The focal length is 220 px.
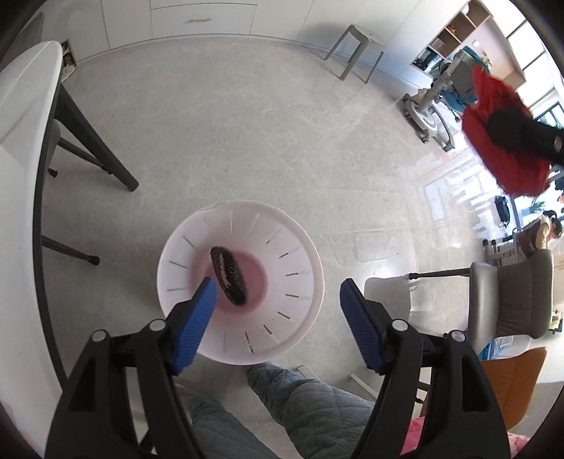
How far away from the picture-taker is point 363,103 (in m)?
1.296

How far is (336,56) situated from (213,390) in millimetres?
2439

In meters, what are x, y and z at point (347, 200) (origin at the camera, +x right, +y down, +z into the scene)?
(0.339, -0.149, 1.023)

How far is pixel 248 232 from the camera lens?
17.07 inches

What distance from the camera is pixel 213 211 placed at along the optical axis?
1.070 feet

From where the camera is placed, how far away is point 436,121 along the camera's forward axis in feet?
5.101

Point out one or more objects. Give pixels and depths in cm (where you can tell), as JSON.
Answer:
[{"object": "grey chair", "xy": [511, 297]}, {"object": "black mesh net", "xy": [228, 275]}, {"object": "white slotted bin", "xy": [299, 278], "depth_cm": 39.6}]

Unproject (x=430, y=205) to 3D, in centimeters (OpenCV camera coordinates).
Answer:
(106.2, -17.4, 123.0)

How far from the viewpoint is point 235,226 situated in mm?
408

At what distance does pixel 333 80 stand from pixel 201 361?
1.852 m

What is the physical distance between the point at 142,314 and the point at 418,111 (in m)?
2.289

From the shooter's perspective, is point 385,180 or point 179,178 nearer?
point 179,178

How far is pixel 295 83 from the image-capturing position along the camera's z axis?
3.832ft

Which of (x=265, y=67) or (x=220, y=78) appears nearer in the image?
(x=220, y=78)

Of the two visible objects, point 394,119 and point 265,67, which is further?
point 394,119

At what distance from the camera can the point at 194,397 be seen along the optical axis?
23.15 inches

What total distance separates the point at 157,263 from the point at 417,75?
2.808 metres

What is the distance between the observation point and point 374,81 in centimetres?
146.0
